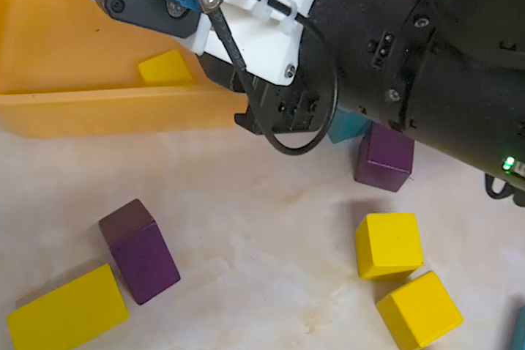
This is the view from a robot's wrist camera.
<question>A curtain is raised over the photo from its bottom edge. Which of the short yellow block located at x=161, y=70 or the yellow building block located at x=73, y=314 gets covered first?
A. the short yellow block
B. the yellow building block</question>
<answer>B</answer>
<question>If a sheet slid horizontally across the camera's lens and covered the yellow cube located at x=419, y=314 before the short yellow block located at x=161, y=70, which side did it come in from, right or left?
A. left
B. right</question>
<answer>B</answer>
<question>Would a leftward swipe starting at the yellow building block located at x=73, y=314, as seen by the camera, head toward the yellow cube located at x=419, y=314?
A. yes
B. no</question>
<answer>B</answer>
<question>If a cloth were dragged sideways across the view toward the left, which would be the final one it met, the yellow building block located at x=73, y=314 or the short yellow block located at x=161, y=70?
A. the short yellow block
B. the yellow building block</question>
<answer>B</answer>
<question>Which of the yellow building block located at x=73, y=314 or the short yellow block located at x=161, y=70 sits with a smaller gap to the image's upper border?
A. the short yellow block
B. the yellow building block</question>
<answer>A</answer>
